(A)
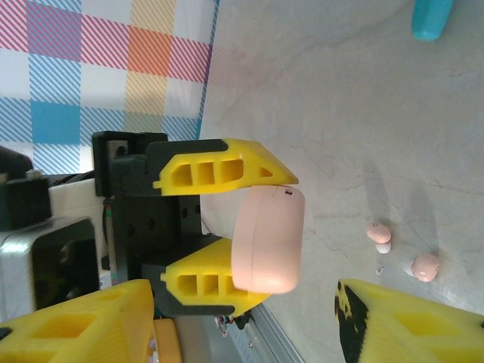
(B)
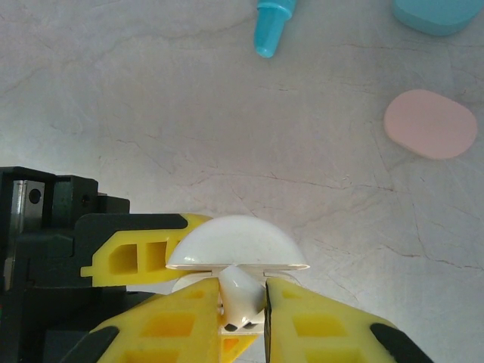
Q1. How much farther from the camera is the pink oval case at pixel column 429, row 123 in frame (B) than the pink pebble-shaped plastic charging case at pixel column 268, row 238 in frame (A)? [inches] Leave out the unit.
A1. 3.5

